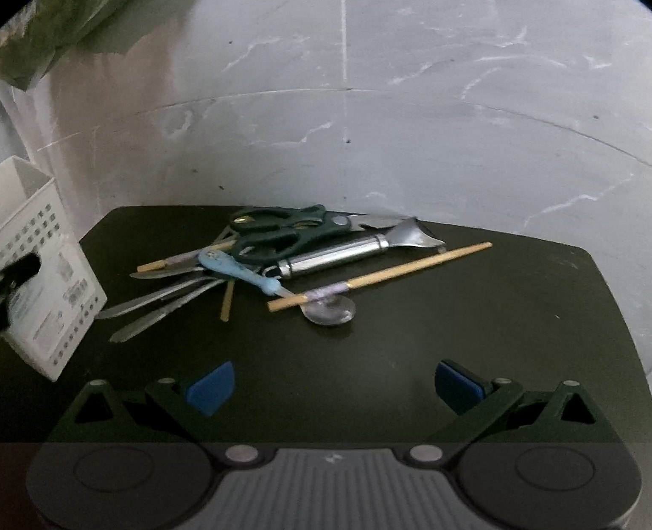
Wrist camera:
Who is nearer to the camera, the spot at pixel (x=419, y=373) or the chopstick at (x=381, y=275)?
the spot at pixel (x=419, y=373)
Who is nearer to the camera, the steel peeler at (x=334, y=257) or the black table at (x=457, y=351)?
the black table
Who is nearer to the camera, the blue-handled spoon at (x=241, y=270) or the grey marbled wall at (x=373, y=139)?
the blue-handled spoon
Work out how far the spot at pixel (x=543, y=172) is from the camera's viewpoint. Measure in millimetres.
290 mm
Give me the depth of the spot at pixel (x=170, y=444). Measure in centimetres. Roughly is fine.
5 cm
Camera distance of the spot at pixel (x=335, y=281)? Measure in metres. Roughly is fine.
0.29 m
